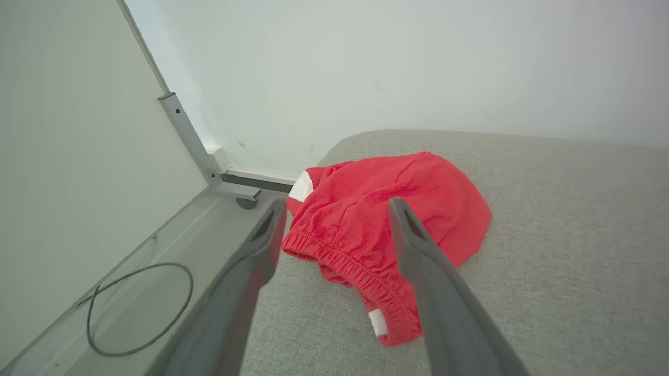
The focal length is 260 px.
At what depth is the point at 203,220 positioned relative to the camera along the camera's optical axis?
0.88 metres

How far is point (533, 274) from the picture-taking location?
0.648 feet

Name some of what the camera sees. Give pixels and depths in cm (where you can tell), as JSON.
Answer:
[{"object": "cushion", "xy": [574, 234], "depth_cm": 21.8}, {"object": "floor", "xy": [198, 224], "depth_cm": 86.5}, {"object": "metal frame bar", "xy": [188, 141], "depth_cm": 72.9}, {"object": "black cable", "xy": [187, 287]}, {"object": "red garment", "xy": [360, 219]}, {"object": "pale wall", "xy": [417, 62], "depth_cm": 46.2}]

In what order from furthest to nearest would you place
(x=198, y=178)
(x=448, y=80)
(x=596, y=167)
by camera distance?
(x=198, y=178)
(x=448, y=80)
(x=596, y=167)

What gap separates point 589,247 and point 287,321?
262mm

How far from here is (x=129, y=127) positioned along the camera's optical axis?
1.953 feet

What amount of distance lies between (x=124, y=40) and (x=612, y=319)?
2.854 ft

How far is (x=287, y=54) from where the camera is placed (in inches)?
21.10

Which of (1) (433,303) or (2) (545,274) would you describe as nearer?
(1) (433,303)

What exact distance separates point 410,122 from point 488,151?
21.1 cm

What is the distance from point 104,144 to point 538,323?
0.80 meters

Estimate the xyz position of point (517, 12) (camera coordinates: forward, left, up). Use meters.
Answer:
(0.372, -0.283, 0.290)

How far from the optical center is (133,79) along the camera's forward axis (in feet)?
1.88

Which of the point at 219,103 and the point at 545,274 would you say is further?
the point at 219,103

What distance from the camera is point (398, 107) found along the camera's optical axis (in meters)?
0.52

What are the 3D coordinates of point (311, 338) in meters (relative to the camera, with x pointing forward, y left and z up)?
(0.193, 0.017, -0.106)

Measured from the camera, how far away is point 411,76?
47.9 cm

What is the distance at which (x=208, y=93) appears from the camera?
0.67 m
